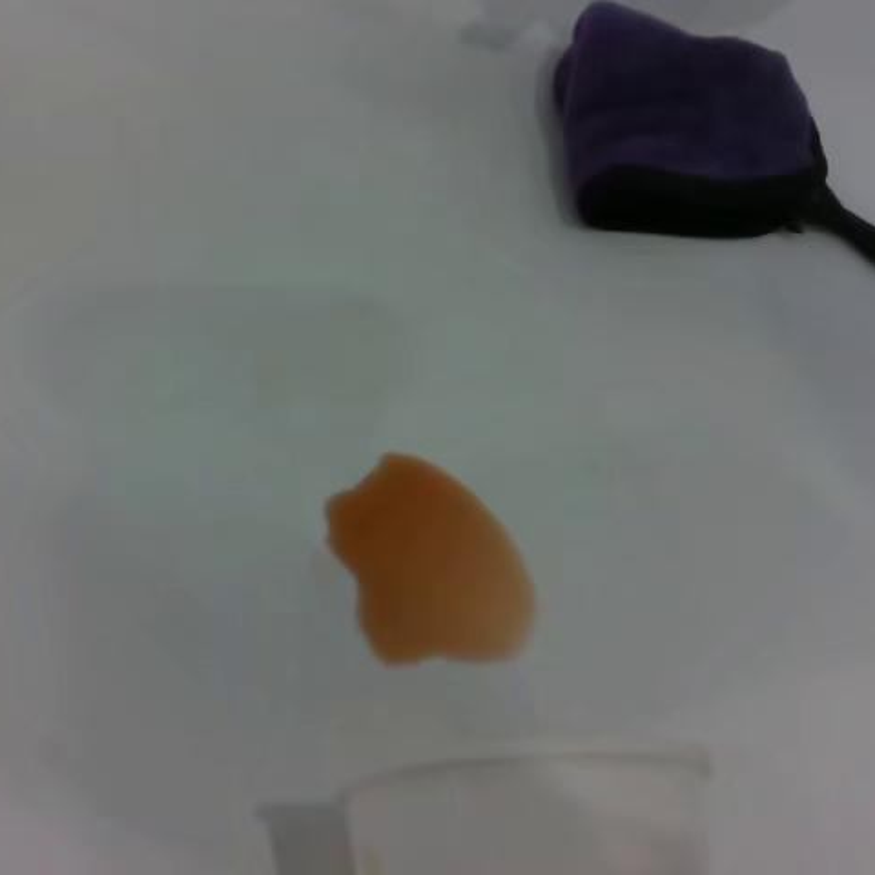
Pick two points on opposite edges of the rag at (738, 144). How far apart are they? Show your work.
Physical size ≈ 6.7 cm
Edges: (722, 237), (757, 45)
Size in the image = √((757 - 722)² + (237 - 45)²) = 195 px
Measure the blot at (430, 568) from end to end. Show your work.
Physical size ≈ 6.2 cm
Edges: (382, 456), (469, 659)
Size in the image = √((469 - 382)² + (659 - 456)²) = 221 px
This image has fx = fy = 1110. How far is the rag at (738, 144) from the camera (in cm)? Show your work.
Depth = focal length × physical size / size in the image = 1110 × 6.7 / 195 = 38.1 cm
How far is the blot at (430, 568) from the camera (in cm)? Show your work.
Depth = focal length × physical size / size in the image = 1110 × 6.2 / 221 = 31.1 cm
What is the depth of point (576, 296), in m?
0.366
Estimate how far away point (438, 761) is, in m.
0.265
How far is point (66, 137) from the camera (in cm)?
36.2
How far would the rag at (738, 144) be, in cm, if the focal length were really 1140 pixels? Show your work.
Depth = focal length × physical size / size in the image = 1140 × 6.7 / 195 = 39.2 cm
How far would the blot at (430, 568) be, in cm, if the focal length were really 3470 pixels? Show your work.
Depth = focal length × physical size / size in the image = 3470 × 6.2 / 221 = 97.3 cm
